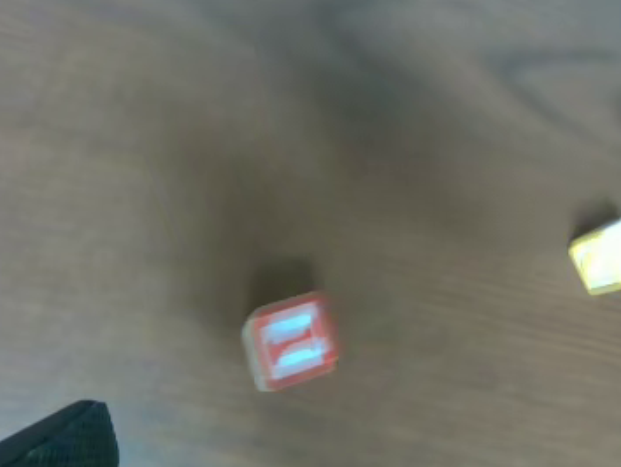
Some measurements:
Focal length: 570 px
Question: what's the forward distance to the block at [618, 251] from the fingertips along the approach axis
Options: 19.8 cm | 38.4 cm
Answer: 19.8 cm

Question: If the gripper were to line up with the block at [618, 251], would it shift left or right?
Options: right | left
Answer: right

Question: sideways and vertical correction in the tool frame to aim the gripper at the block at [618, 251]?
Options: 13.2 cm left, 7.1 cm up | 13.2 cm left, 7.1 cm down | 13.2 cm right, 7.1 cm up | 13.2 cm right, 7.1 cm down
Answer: 13.2 cm right, 7.1 cm down

